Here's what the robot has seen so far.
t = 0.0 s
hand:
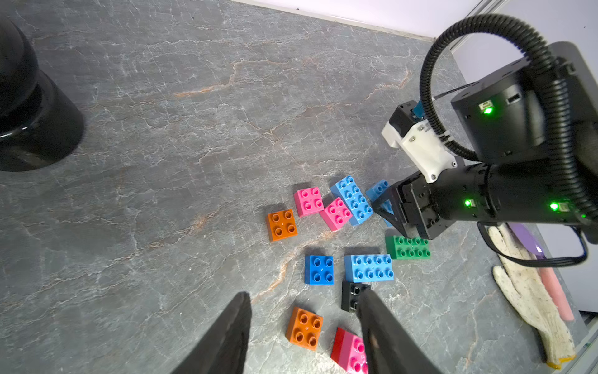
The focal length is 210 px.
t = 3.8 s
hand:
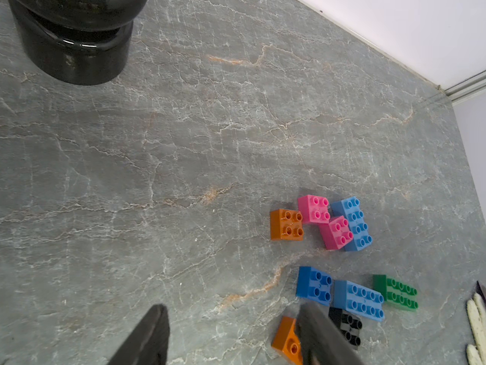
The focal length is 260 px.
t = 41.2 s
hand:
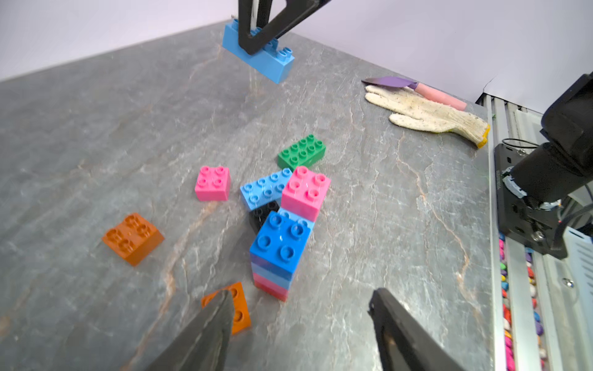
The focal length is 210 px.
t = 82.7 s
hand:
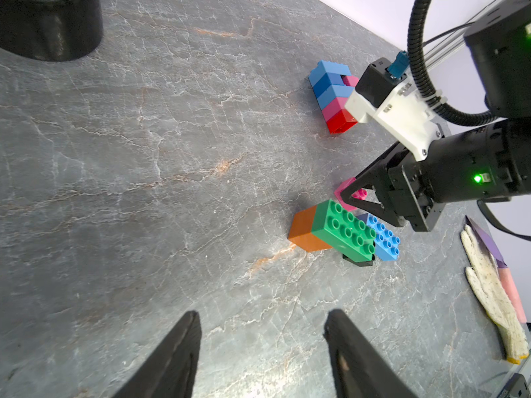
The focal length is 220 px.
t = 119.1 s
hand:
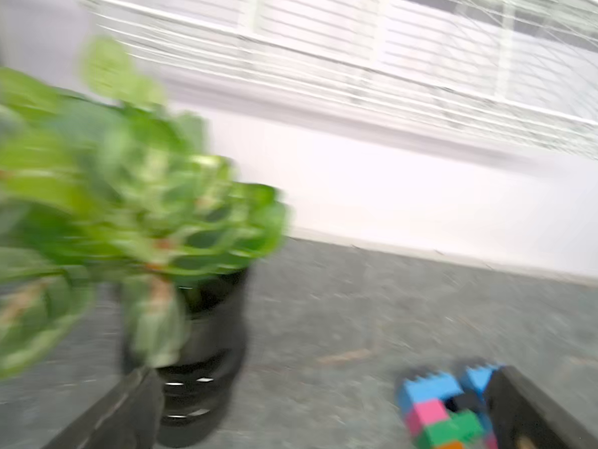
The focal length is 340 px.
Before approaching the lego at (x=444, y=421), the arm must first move 136mm right and 274mm down.
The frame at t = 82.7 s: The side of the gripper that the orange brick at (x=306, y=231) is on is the right.
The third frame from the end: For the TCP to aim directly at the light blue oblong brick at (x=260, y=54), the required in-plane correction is 34mm left and 99mm up.
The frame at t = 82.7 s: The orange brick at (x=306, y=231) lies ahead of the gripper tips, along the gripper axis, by 124mm.
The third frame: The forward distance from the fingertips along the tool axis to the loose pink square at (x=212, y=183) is 144mm.
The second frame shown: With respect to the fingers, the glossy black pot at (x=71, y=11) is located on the left.
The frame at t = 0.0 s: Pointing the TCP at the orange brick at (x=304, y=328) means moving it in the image down.
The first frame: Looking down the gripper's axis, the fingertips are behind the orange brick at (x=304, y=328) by 77mm.
